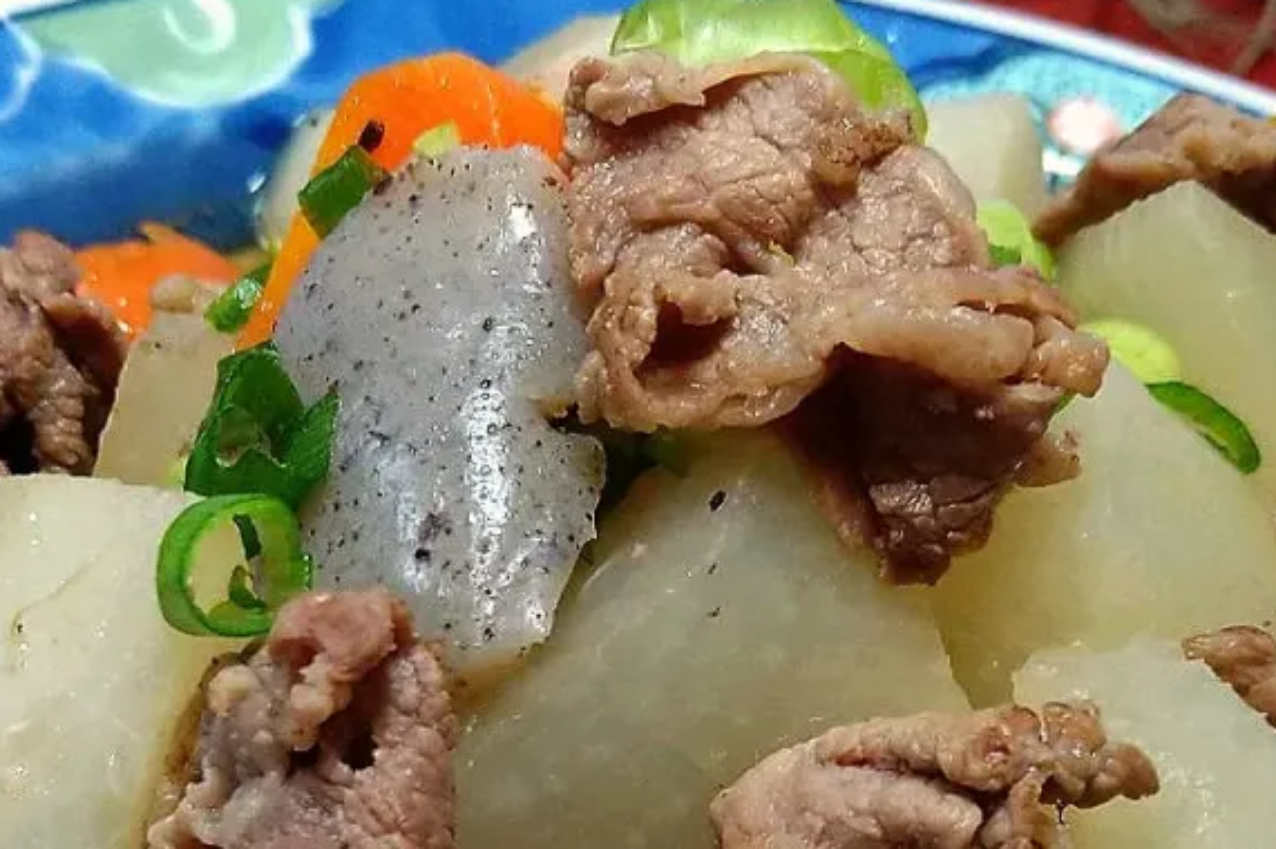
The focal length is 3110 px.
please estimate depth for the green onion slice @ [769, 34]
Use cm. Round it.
In camera coordinates, the green onion slice @ [769, 34] has a depth of 28 centimeters.
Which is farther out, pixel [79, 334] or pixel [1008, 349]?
Comparing pixel [79, 334] with pixel [1008, 349], the object at greater depth is pixel [79, 334].
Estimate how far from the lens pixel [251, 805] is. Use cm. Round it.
The picture puts pixel [251, 805] at a depth of 25 centimeters.
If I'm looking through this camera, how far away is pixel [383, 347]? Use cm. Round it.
Looking through the camera, pixel [383, 347] is about 26 centimeters away.
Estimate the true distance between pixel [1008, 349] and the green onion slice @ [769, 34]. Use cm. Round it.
In the real scene, pixel [1008, 349] and the green onion slice @ [769, 34] are separated by 5 centimeters, point to point.
